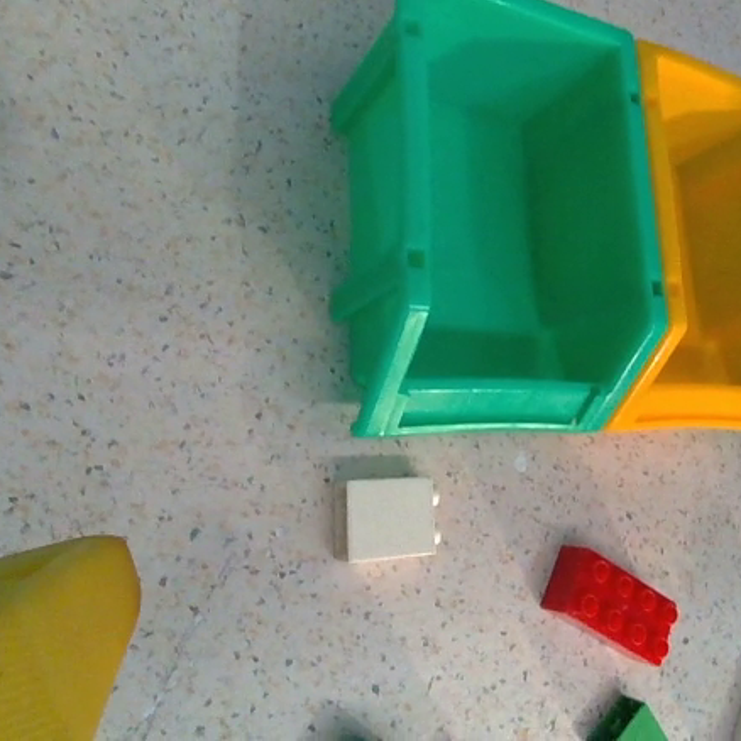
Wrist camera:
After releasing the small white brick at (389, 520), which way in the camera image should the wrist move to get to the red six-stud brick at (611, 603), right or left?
right
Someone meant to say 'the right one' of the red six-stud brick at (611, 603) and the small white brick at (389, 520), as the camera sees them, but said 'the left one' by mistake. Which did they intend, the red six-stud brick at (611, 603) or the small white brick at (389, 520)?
the red six-stud brick
